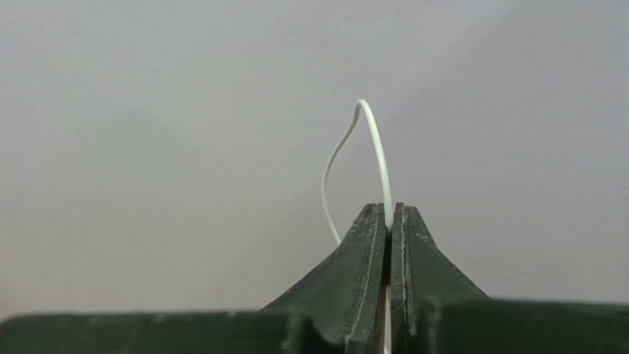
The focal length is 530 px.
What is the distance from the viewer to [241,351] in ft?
0.11

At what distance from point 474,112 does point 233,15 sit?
255 millimetres

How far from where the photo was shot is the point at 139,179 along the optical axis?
59.7 centimetres

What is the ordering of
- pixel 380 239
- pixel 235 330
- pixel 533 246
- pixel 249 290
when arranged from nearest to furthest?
pixel 235 330 < pixel 380 239 < pixel 533 246 < pixel 249 290

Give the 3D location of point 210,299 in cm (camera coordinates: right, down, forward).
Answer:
(-11.9, 14.4, 65.2)

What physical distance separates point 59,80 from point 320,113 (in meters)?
0.26

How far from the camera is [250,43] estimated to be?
1.725 ft

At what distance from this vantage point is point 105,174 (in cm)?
60.0

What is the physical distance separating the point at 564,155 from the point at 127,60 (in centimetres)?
45.5

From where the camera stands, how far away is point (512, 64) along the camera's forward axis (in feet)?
1.65

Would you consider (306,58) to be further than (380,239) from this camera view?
Yes

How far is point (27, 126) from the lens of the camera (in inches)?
23.11

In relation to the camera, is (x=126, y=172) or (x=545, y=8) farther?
(x=126, y=172)

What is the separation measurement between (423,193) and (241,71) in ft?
0.74

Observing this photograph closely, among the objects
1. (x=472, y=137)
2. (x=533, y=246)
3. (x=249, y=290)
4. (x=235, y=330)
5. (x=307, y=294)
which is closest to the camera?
(x=235, y=330)

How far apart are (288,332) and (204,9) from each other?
0.52 meters

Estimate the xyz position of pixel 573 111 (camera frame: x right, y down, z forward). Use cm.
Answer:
(26.4, -6.7, 51.3)

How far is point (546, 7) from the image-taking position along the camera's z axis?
478mm

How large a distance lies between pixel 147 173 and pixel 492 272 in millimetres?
397

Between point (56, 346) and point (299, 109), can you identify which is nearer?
point (56, 346)

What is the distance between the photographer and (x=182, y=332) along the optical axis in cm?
3.6

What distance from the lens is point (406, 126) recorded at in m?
0.54

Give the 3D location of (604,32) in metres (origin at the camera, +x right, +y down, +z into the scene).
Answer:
(0.281, -0.140, 0.479)
